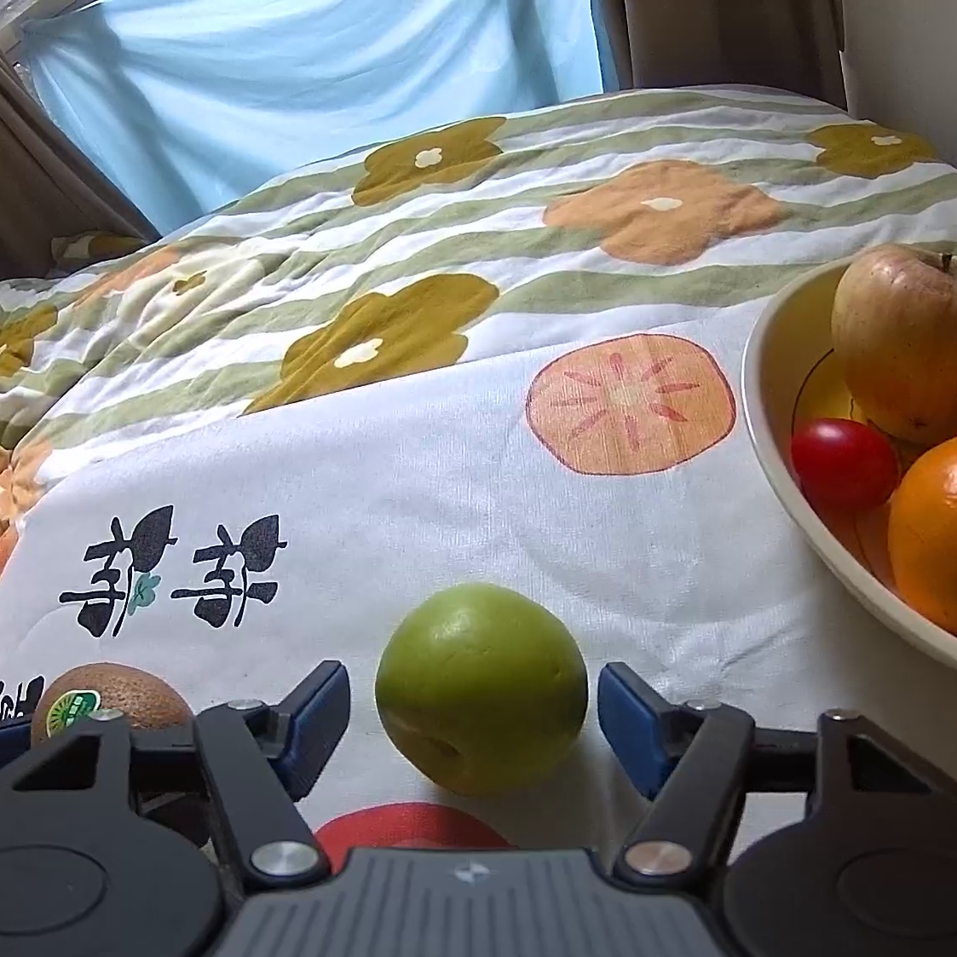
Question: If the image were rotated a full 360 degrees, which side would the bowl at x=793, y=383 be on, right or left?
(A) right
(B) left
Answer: A

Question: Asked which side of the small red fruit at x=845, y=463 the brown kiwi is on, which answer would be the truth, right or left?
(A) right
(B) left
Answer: B

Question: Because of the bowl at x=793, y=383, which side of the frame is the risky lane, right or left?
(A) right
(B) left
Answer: A

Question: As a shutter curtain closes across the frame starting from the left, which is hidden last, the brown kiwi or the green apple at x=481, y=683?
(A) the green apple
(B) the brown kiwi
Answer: A

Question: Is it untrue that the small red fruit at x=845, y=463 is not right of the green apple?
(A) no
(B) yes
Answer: B

